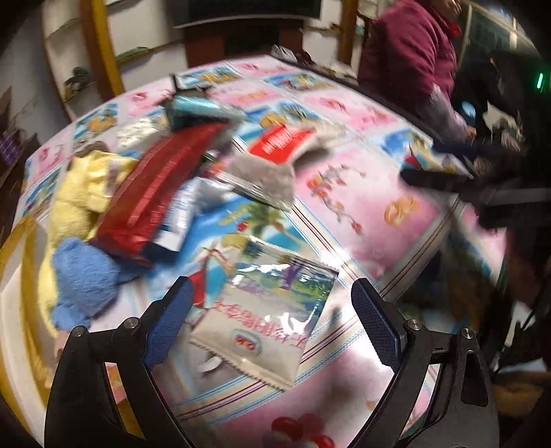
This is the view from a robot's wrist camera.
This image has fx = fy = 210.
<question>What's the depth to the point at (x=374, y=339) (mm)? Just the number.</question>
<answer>79</answer>
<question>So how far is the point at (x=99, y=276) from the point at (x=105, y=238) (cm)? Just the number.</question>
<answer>2.7</answer>
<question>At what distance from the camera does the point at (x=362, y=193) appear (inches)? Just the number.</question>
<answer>7.4</answer>
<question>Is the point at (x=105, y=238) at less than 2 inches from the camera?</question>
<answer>Nope.</answer>
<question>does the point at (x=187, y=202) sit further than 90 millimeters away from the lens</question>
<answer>Yep.</answer>
